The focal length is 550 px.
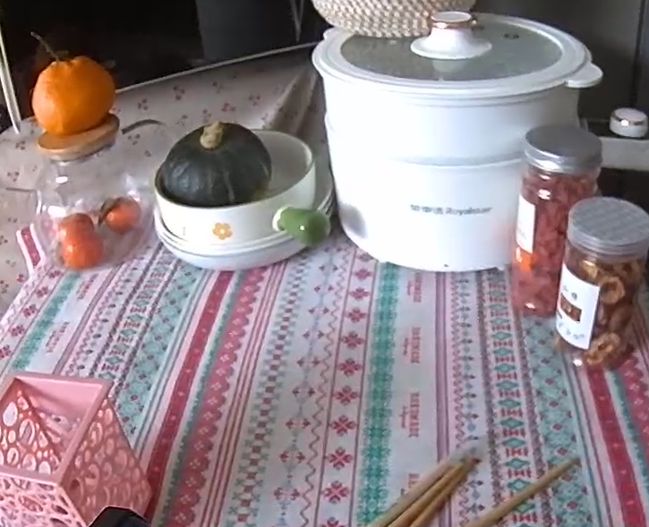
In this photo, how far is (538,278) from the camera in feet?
1.63

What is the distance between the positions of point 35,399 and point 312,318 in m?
0.24

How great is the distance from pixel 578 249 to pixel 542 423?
0.12m

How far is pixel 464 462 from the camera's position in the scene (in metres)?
0.40

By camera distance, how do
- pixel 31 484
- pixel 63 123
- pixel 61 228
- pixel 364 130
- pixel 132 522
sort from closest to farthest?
pixel 132 522 < pixel 31 484 < pixel 364 130 < pixel 63 123 < pixel 61 228

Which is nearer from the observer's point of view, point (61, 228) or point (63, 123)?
point (63, 123)

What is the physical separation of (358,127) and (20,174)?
459mm

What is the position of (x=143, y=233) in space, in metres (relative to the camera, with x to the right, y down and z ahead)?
(-0.193, -0.032, 0.676)

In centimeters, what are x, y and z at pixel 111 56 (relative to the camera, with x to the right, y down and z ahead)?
(-24.5, -23.1, 68.4)

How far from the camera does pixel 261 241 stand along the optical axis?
22.66 inches

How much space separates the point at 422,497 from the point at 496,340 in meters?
0.17

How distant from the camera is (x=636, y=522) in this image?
0.34 metres

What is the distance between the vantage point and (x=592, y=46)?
70.9cm

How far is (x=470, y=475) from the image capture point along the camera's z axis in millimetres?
396

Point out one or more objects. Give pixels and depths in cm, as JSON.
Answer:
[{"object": "white pot", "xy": [449, 153], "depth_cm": 48.9}, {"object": "squash", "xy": [217, 165], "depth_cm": 57.5}, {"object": "patterned tablecloth", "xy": [348, 349], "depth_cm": 50.8}]

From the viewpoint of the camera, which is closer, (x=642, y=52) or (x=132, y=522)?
(x=132, y=522)

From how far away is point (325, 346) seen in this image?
51.3 centimetres

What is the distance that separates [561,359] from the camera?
0.47 m
